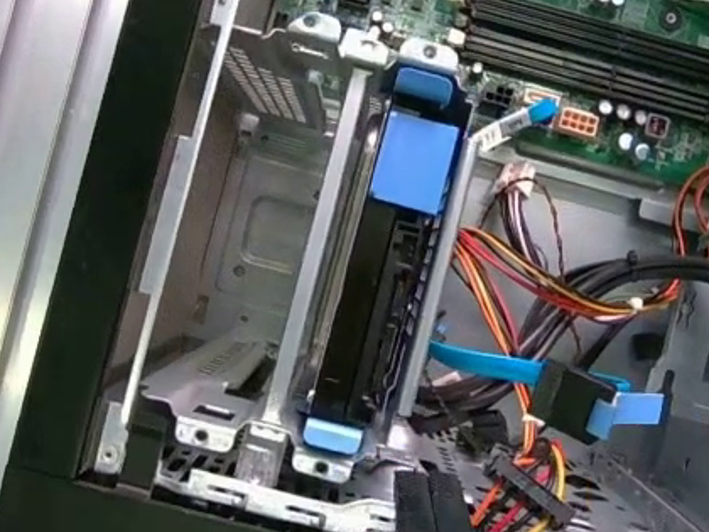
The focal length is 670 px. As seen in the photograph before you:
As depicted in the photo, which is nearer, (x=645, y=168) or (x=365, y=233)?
(x=365, y=233)

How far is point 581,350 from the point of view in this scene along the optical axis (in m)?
0.344

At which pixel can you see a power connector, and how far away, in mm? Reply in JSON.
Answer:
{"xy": [512, 480], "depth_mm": 179}

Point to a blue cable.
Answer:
(508, 367)

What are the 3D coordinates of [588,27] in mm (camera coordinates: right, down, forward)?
(116, -118, 324)

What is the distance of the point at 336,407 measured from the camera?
19.9 centimetres

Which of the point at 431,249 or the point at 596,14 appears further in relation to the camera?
the point at 596,14

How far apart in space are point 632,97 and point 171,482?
27.4 centimetres

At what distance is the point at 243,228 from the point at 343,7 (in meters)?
0.123

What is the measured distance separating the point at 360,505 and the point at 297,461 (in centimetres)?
2.2

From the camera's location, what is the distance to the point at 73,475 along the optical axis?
18.1 cm

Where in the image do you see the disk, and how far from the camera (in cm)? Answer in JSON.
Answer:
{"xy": [370, 286], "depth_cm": 19.9}

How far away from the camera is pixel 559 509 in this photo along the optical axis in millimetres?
176

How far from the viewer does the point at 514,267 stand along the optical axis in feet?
0.917

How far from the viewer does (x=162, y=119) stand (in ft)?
0.584

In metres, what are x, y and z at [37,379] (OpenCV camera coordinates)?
(-0.084, 0.030, 0.179)

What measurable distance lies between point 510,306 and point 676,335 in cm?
8.1

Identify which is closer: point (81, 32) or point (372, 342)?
point (372, 342)

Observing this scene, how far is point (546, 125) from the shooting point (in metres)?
0.326

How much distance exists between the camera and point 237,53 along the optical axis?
0.224 meters

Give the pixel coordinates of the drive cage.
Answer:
(284, 336)
